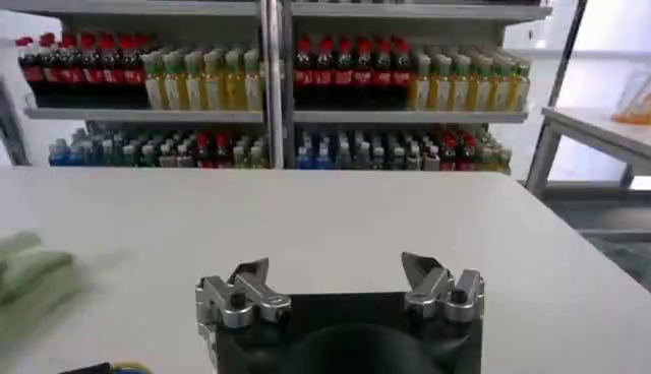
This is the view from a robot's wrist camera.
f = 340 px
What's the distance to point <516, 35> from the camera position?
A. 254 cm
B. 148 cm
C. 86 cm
B
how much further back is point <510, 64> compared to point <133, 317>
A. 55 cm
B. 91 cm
B
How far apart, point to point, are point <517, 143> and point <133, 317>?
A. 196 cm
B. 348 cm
A
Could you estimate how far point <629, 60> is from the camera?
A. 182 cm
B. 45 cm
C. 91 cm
A
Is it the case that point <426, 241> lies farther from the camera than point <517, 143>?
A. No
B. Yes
A
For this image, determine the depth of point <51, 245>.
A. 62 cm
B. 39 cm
B
